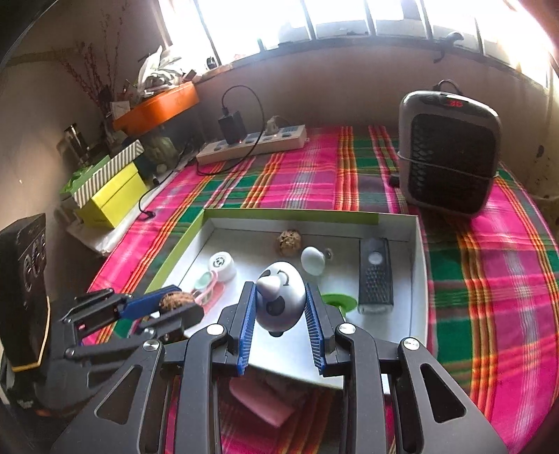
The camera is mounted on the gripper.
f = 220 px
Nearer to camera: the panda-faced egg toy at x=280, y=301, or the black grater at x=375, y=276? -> The panda-faced egg toy
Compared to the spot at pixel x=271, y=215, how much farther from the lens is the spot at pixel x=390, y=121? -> 6.9 in
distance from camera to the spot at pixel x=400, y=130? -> 7.0 in
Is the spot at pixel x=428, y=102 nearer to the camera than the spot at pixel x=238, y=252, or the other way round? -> The spot at pixel x=428, y=102
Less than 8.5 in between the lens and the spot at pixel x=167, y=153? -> No
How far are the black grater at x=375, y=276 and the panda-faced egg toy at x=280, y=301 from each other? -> 3.3 in
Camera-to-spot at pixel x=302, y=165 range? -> 13.5 in
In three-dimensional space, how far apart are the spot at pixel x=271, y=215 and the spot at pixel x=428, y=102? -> 7.9 in
